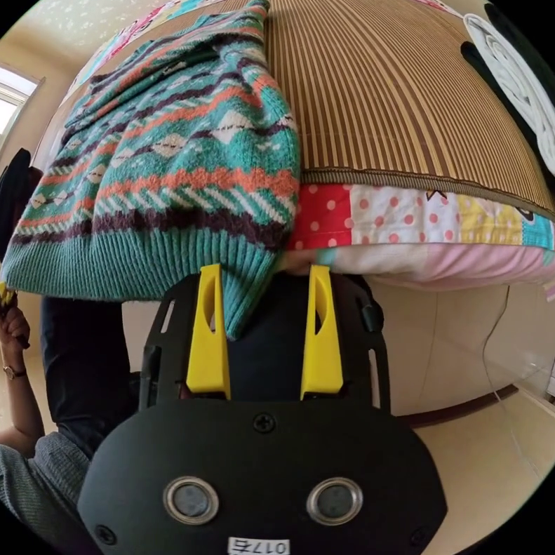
Compare the depth of point 274,146 and point 403,276; which is closer to the camera?
=> Point 274,146.
how far away is point 165,125 from the camera in this shot
=> 162mm.
What's the z-distance of point 417,150 from the camera?
=> 143mm.
depth from camera for point 255,259
=> 166mm.
Depth of point 391,199 from the viewer?
=> 153mm.
depth of point 384,125
=> 148mm.
